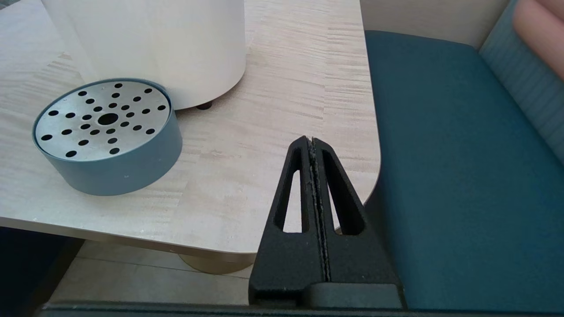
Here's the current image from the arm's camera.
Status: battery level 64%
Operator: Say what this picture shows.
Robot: A black gripper is held over a pale wood-look table with a round blue-grey object with a perforated top and a white rounded container on it, beside a teal bench seat.
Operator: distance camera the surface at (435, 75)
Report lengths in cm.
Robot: 97.9 cm
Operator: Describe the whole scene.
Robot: A pale table with a rounded corner holds a large white container and a round blue-grey piece with a hole-dotted light top, both toward the left. A black gripper with slotted fingers reaches in from the bottom of the view. To the right is a teal padded bench, and light floor tiles show beneath the table.
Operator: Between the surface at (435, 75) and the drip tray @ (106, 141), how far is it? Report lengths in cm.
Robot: 103.7 cm
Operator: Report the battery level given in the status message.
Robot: The battery level is 64%.
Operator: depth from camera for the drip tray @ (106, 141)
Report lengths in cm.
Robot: 25.4 cm
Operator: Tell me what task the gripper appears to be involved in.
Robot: The gripper seems to be hovering over a tabletop, perhaps about to handle one of the items on it.
